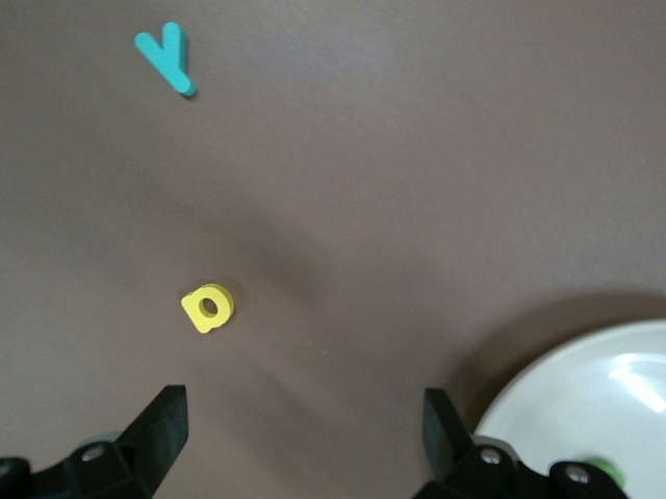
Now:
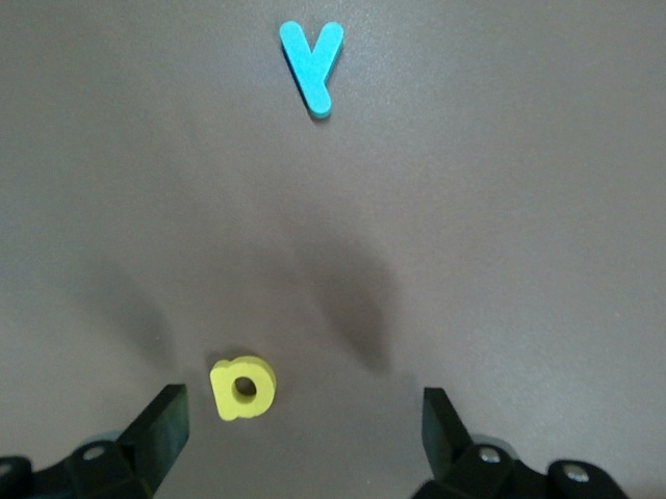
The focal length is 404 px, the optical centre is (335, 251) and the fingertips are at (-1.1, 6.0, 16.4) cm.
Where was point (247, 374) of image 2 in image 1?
[207, 296]
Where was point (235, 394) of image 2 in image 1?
[203, 312]
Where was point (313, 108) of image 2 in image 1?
[179, 90]
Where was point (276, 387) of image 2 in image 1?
[231, 302]
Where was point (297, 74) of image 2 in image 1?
[158, 68]
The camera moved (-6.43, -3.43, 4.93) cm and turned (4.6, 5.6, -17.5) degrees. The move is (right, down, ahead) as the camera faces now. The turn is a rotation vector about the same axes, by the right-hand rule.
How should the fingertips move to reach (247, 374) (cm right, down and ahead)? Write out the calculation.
Match in image 1: (207, 296)
Lens distortion: small
Without the rotation = (207, 296) rotated by (-4.6, -5.6, 17.5) degrees = (148, 282)
Shift in x = 148 - 247 = -99 px
Pixels from centre = 148 - 335 = -187 px
Depth = (focal length · move right - pixels from centre · move ahead) / shift = (404 · (-6.43) - (-187) · 4.93) / (-99) = (-2597.72 - (-921.91)) / (-99) = -1675.81 / (-99) = 16.9 cm
Right of the camera = (x - centre x) · depth / focal length = (247 - 335) · 16.9 / 404 = -3.7 cm
Down from the camera = (y - centre y) · depth / focal length = (374 - 251) · 16.9 / 404 = 5.1 cm
Offset = (right, down, depth) - fingertips = (-3.7, 5.1, 16.9) - (-1.1, 6.0, 16.4) = (-2.6, -0.9, 0.5) cm
Would the fingertips close on that exact spot? maybe
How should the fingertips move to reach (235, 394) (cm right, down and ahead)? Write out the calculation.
Match in image 1: (203, 312)
Lens distortion: small
Without the rotation = (203, 312) rotated by (-4.6, -5.6, 17.5) degrees = (138, 297)
Shift in x = 138 - 235 = -97 px
Pixels from centre = 138 - 335 = -197 px
Depth = (focal length · move right - pixels from centre · move ahead) / shift = (404 · (-6.43) - (-197) · 4.93) / (-97) = (-2597.72 - (-971.21)) / (-97) = -1626.51 / (-97) = 16.8 cm
Right of the camera = (x - centre x) · depth / focal length = (235 - 335) · 16.8 / 404 = -4.2 cm
Down from the camera = (y - centre y) · depth / focal length = (394 - 251) · 16.8 / 404 = 5.9 cm
Offset = (right, down, depth) - fingertips = (-4.2, 5.9, 16.8) - (-1.1, 6.0, 16.4) = (-3.1, -0.1, 0.4) cm
Would the fingertips close on that exact spot? maybe
